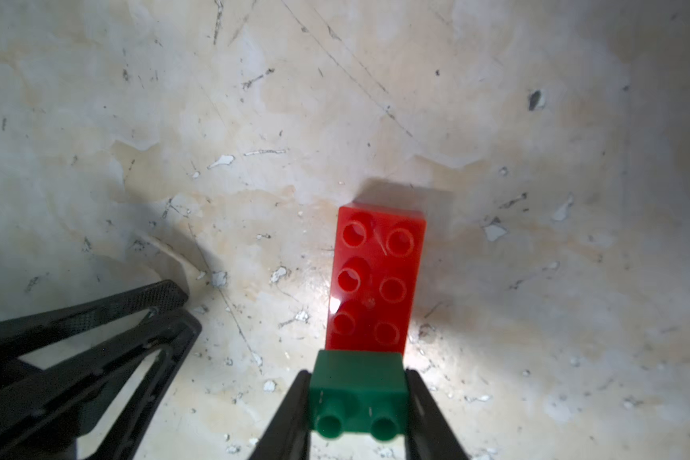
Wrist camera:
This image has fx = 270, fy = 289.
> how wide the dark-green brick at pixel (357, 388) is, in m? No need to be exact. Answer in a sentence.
Edge to edge, the dark-green brick at pixel (357, 388) spans 0.03 m.
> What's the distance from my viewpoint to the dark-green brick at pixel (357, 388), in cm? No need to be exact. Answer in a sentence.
The dark-green brick at pixel (357, 388) is at a depth of 8 cm.
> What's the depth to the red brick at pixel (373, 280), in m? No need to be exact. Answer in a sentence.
From where the picture was taken, the red brick at pixel (373, 280) is about 0.09 m away.
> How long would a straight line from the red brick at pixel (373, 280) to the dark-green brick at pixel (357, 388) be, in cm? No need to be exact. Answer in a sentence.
The distance from the red brick at pixel (373, 280) to the dark-green brick at pixel (357, 388) is 3 cm.
